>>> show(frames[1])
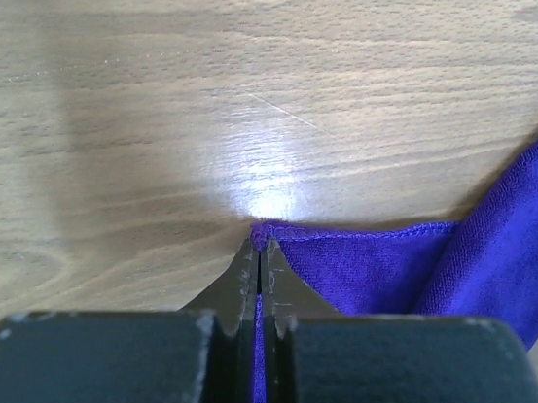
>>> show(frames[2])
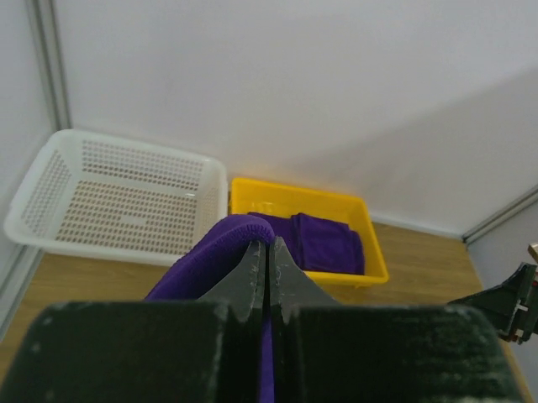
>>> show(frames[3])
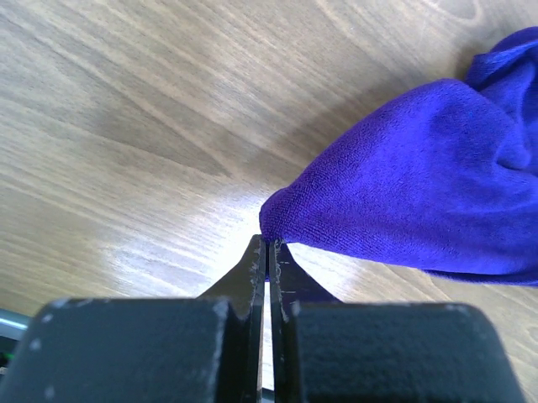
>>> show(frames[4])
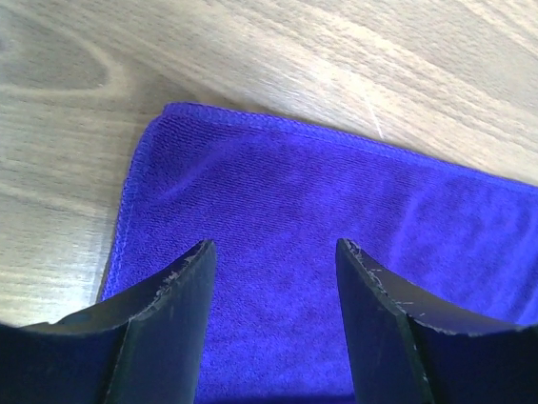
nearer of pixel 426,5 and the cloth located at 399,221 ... pixel 426,5
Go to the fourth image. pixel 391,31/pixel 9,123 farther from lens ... pixel 391,31
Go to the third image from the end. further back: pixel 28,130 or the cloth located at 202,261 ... pixel 28,130
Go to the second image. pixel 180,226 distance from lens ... 72.4 cm
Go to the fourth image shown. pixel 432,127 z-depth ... 20.4 cm
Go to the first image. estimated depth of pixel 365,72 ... 15.5 cm
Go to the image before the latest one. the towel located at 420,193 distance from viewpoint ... 21.9 cm
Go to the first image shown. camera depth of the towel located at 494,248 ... 18.5 cm
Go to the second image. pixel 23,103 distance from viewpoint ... 54.3 cm
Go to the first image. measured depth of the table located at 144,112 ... 13.0 cm
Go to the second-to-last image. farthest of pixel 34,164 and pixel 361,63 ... pixel 361,63
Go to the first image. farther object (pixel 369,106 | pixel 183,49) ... pixel 369,106
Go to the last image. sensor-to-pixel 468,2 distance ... 18.5 cm
